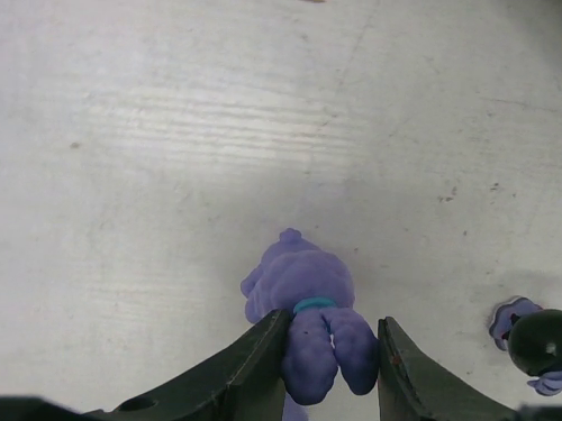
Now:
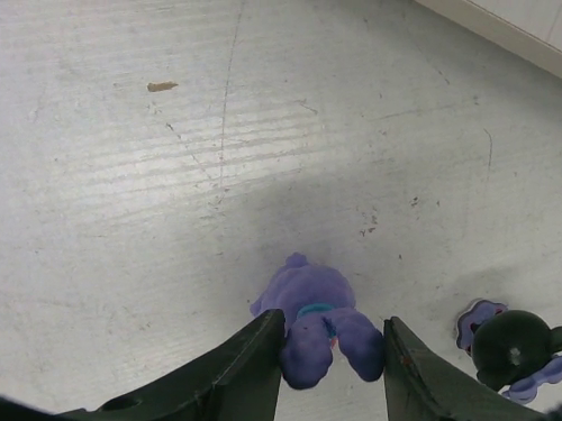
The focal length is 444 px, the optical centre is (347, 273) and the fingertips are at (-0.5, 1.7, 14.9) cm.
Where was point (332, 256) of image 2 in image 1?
[407, 211]
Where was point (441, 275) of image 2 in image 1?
[494, 263]
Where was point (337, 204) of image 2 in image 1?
[427, 165]
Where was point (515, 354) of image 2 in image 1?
[551, 348]
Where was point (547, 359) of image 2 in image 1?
out of view
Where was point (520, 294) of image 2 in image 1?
[555, 305]
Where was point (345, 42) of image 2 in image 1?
[485, 19]
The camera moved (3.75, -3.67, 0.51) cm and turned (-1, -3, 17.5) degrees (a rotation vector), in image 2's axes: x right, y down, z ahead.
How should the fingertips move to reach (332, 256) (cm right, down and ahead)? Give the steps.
In image 1: (407, 211)
Lens distortion: small
Without the rotation = (407, 211) rotated by (1, 3, -17.5) degrees = (408, 184)
Shift in x = 408 - 332 = 76 px
Pixels from centre = 408 - 347 = 61 px
Depth = (focal length × move right - pixels from centre × move ahead) / shift = (444 × 3.75 - 61 × 0.51) / 76 = (1665 - 31.11) / 76 = 1633.89 / 76 = 21.5 cm
Right of the camera = (x - centre x) × depth / focal length = (332 - 347) × 21.5 / 444 = -0.7 cm
Down from the camera = (y - centre y) × depth / focal length = (256 - 273) × 21.5 / 444 = -0.8 cm
Offset = (right, down, depth) - fingertips = (-0.7, -0.8, 21.5) - (-0.5, 1.7, 14.9) = (-0.2, -2.5, 6.6) cm
Between the fingers? no
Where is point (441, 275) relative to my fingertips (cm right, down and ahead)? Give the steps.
In image 1: (494, 263)
Lens distortion: small
Without the rotation = (494, 263) rotated by (1, 3, -17.5) degrees = (509, 207)
Shift in x = 509 - 441 = 68 px
Pixels from centre = 509 - 347 = 162 px
Depth = (focal length × move right - pixels from centre × move ahead) / shift = (444 × 3.75 - 162 × 0.51) / 68 = (1665 - 82.62) / 68 = 1582.38 / 68 = 23.3 cm
Right of the camera = (x - centre x) × depth / focal length = (441 - 347) × 23.3 / 444 = 4.9 cm
Down from the camera = (y - centre y) × depth / focal length = (275 - 273) × 23.3 / 444 = 0.1 cm
Offset = (right, down, depth) - fingertips = (4.9, 0.1, 23.3) - (-0.5, 1.7, 14.9) = (5.4, -1.6, 8.4) cm
Between the fingers? no
